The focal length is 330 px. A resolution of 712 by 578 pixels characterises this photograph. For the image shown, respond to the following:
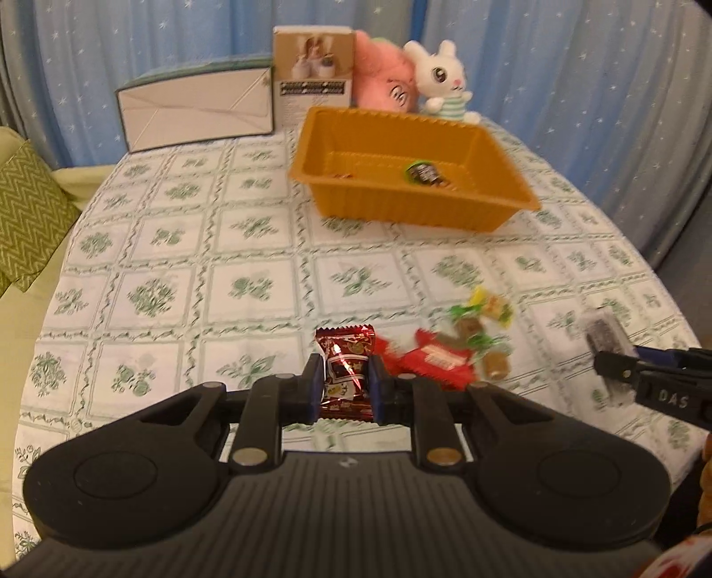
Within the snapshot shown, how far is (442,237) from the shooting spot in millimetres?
353

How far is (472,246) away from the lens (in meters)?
0.35

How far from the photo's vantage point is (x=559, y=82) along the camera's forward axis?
65.0 centimetres

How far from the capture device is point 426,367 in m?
0.21

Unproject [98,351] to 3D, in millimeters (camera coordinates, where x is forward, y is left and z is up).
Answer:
(223, 216, -61)

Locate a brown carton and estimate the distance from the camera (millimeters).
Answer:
(313, 67), 457 millimeters

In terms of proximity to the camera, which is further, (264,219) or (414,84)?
(414,84)

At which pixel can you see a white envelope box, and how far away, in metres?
(196,114), 0.452 metres

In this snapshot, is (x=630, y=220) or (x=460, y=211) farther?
(x=630, y=220)

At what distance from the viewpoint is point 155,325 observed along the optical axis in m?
0.25

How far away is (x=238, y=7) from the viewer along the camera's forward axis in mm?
593

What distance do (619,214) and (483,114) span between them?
0.67m

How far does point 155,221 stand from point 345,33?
40.3cm

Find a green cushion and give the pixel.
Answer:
[24, 214]

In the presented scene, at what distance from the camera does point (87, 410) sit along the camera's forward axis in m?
0.19

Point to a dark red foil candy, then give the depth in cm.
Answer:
(345, 365), 14.4 cm

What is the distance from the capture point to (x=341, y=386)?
0.449 feet

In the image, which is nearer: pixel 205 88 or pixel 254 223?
pixel 254 223

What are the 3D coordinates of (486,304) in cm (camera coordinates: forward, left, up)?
(28.2, -12.5, -2.2)

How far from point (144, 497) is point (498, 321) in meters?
0.29

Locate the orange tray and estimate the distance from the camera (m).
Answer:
[356,214], 0.352 m

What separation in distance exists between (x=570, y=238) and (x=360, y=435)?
38.5cm
